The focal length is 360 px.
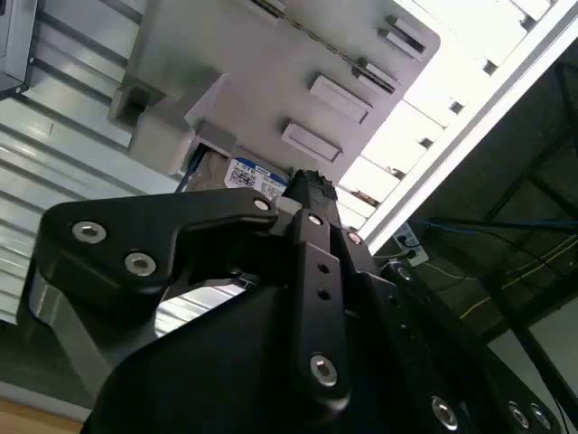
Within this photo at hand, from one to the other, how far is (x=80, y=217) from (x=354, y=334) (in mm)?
66

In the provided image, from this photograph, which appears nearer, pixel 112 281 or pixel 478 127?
pixel 112 281

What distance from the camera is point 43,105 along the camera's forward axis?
331 mm

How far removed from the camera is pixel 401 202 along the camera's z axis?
1.251 ft

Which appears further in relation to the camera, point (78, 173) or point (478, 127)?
point (78, 173)

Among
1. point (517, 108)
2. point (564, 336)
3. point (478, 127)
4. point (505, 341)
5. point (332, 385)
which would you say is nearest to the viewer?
point (332, 385)

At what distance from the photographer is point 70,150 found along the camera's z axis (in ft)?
1.166

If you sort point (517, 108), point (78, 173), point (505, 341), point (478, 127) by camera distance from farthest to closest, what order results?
point (505, 341), point (517, 108), point (78, 173), point (478, 127)

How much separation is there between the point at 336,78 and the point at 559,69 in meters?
1.130

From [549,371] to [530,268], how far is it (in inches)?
19.61

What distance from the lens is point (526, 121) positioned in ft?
3.765

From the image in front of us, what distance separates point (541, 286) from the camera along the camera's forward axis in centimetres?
148.6

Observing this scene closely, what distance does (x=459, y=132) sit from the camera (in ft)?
1.106

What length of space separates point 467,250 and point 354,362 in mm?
1503

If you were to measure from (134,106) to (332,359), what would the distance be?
11.88 inches

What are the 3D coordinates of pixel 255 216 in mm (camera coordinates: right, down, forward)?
(-9, 0, 104)

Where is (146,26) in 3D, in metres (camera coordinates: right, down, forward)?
(-0.114, -0.153, 0.289)

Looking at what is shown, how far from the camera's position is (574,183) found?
123.8 centimetres

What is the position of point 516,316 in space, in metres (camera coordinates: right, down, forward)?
(0.828, 0.364, 1.283)

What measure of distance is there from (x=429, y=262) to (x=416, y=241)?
12.9 centimetres

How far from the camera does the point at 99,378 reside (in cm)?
6.1

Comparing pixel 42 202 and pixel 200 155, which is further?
pixel 42 202

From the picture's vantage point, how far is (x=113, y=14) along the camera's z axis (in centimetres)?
29.0
